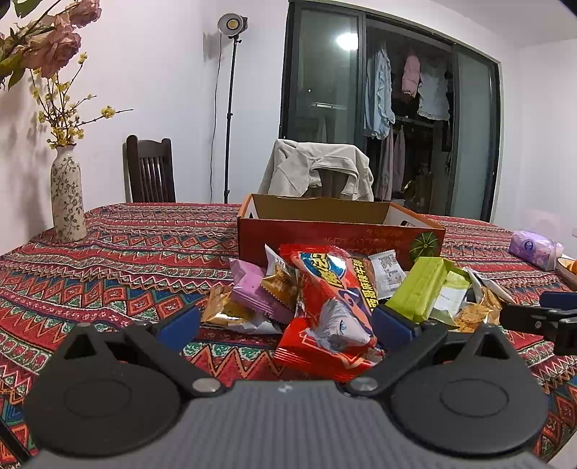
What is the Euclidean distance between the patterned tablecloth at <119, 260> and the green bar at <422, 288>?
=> 40.9 cm
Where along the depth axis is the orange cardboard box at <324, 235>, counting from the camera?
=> 37.3 cm
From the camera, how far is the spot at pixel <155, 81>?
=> 93.9 cm
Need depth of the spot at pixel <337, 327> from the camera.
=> 18.3 cm
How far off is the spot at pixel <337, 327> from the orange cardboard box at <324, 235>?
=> 20.3 cm
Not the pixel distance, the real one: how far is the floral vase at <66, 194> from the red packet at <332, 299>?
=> 51.0 cm
